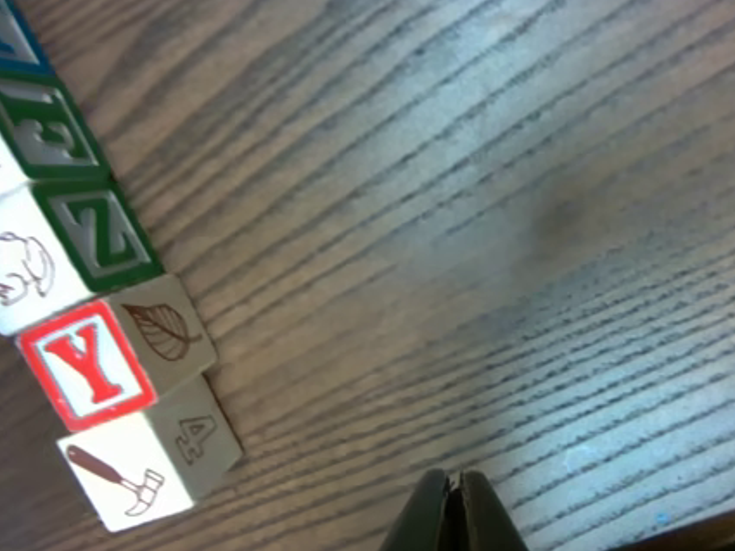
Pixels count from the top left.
Q1. If x were measured rightward from the left edge, which of the hammer block at column 154, row 456 and the image centre would have the higher x, the centre or the object?
A1. the centre

Q2. Which way should the red-lettered block at column 123, row 348 slide to get closer to the centre of the photo, right or left?
A2. right

Q3. Is the right half of the image free of the hammer block at column 154, row 456?
A3. yes

